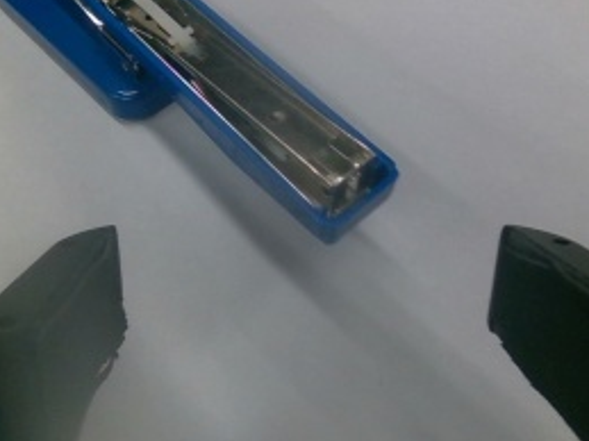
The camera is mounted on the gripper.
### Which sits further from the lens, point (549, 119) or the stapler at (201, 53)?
Point (549, 119), I'd say.

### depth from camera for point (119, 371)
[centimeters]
Point (119, 371) sits about 13.1 centimeters away.

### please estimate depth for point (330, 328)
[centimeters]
Maybe 13.6 centimeters.

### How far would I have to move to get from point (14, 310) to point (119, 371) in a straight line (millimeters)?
I'd say 72 millimeters.

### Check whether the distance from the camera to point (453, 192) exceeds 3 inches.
yes

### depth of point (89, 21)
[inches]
About 6.4 inches from the camera.

